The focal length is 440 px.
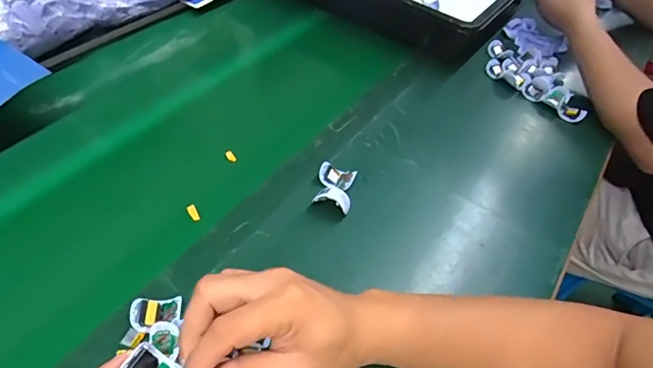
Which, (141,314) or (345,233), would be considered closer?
(141,314)

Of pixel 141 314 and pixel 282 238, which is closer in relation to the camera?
pixel 141 314

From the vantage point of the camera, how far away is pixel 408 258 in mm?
474

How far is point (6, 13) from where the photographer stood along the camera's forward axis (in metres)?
0.598

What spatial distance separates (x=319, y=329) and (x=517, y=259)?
295 mm

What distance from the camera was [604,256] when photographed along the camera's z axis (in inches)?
29.90

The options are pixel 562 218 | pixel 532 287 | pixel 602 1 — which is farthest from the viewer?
pixel 602 1

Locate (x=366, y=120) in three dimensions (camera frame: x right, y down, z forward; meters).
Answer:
(0.056, -0.088, 0.611)

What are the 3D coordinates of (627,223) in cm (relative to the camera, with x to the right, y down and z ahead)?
(52.2, 6.8, 74.9)

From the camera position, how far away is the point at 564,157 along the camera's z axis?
24.21 inches

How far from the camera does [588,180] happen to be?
23.47 inches

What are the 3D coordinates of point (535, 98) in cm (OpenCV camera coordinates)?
(32.9, -13.5, 68.4)

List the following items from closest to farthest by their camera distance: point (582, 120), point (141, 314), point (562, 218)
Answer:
point (141, 314)
point (562, 218)
point (582, 120)

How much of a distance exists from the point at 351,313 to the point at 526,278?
0.845ft

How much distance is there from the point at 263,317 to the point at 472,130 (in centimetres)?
48.4

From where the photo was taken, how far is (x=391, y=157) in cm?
57.1

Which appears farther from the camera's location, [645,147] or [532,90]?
[532,90]

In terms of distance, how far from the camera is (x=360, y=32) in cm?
83.1

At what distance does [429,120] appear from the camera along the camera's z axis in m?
0.656

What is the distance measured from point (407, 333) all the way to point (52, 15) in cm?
64.2

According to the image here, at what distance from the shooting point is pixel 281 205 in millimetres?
495

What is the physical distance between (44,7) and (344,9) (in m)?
0.472

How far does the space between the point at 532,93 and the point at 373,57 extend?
0.306m
